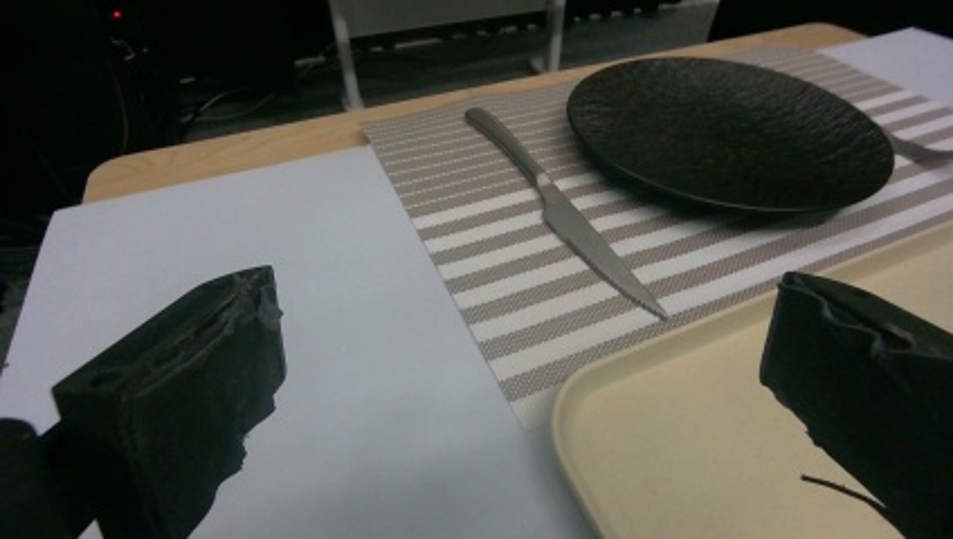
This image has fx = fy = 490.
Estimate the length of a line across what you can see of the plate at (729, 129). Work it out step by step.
Actual span ≈ 20.5 cm
Edge pixels: (566, 108), (892, 162)
Span in the image = √((892 − 566)² + (162 − 108)²) = 330 px
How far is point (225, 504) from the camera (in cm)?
18.0
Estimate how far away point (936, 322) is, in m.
0.23
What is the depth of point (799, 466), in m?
0.19
